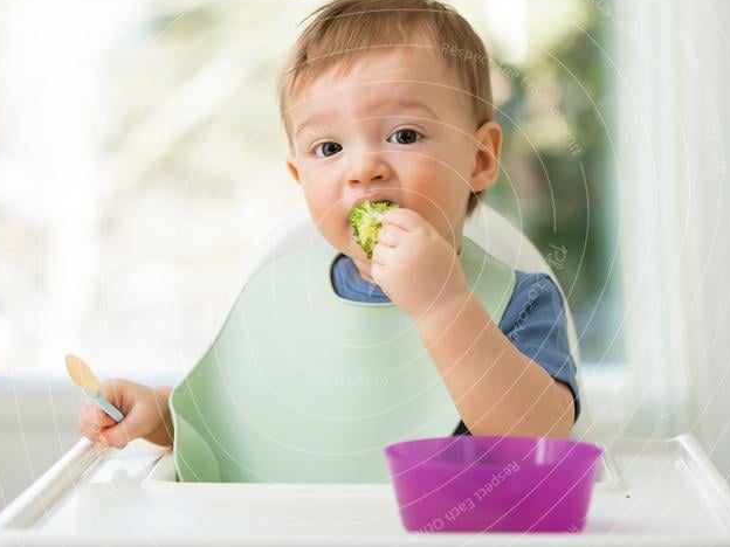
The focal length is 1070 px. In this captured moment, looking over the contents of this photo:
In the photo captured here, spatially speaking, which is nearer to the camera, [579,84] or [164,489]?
[164,489]

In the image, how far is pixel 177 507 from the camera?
713 millimetres

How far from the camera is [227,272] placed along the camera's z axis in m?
1.15

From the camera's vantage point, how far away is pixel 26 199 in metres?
1.19

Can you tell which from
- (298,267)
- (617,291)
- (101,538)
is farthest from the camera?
(617,291)

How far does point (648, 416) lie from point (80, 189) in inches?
28.0

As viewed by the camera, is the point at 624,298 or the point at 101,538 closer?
the point at 101,538

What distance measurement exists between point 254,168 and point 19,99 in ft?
1.01

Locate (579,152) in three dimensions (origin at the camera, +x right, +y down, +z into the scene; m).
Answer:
(0.22, -0.12, 1.09)

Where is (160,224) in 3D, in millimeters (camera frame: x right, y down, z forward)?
(-225, -53, 1184)

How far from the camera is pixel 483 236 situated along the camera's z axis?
3.38 feet

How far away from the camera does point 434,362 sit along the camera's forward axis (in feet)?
2.76

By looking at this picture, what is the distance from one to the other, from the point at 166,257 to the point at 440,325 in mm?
487

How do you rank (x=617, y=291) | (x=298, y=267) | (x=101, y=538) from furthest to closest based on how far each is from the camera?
(x=617, y=291) > (x=298, y=267) > (x=101, y=538)

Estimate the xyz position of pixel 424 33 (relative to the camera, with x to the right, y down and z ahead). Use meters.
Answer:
(0.05, -0.21, 0.93)

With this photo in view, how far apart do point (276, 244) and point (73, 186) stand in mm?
271

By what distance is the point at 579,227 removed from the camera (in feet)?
3.77

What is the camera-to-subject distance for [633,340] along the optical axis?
4.20 feet

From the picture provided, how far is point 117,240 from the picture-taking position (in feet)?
3.90

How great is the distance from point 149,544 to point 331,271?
44 cm

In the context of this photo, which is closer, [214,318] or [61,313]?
[214,318]

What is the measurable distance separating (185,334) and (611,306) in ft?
1.64

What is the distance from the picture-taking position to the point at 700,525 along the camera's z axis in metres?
0.67
